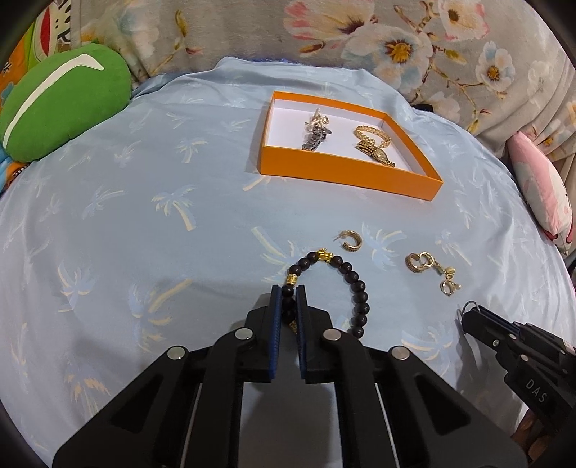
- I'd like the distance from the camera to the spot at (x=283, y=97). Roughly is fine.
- ~13 inches
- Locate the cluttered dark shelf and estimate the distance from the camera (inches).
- The camera can't see the cluttered dark shelf from here.
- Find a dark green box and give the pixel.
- The camera can't see the dark green box from here.
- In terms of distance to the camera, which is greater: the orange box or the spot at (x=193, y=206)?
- the orange box
